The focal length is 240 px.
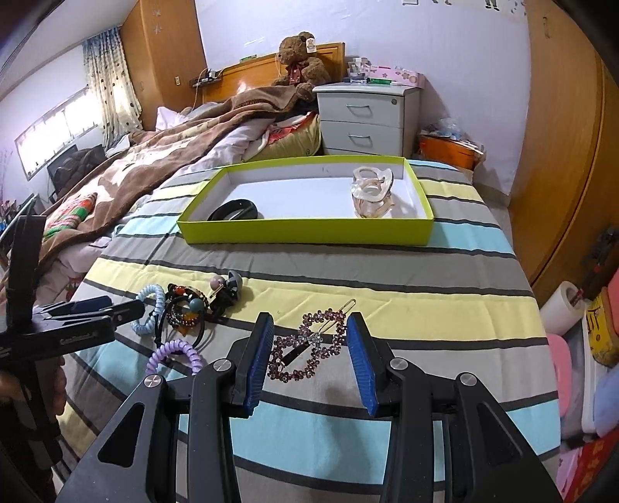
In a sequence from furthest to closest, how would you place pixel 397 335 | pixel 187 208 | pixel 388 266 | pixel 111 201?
pixel 111 201 > pixel 187 208 > pixel 388 266 > pixel 397 335

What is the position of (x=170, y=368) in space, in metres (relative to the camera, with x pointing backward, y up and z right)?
(-0.154, -0.087, -0.110)

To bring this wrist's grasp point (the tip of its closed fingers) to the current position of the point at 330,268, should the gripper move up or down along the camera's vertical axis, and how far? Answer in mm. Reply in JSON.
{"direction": "up", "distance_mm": 29}

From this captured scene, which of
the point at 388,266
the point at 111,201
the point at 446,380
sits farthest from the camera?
the point at 111,201

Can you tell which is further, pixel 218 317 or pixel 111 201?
pixel 111 201

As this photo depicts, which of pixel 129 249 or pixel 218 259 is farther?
pixel 129 249

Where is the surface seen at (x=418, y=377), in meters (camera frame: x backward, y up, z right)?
(-0.068, -0.040, 0.038)

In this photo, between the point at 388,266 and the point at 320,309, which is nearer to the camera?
the point at 320,309

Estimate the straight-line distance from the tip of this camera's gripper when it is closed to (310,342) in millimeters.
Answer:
42

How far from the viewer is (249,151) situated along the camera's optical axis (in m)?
0.80

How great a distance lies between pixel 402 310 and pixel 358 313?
0.07m

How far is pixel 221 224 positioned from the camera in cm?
23.2

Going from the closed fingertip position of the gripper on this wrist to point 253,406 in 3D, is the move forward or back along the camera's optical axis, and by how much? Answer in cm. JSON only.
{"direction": "back", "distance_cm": 6.1}

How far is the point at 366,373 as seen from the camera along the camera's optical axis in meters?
0.08

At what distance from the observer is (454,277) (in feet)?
0.61

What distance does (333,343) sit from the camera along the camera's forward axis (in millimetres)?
162

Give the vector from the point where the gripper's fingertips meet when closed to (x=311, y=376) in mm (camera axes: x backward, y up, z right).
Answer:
(-17, -42, 1)

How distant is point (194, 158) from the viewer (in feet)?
2.29

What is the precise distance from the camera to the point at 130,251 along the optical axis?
0.28 meters

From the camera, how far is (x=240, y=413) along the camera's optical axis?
64mm

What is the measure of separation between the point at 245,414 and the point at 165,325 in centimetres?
16.5

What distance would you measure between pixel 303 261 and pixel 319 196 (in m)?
0.11

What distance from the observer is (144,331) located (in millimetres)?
176

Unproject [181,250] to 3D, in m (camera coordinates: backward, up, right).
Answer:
(-0.258, 0.012, -0.152)

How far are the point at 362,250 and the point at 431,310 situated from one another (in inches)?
3.39

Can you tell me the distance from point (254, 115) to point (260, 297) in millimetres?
899

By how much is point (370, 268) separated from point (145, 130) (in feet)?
9.51
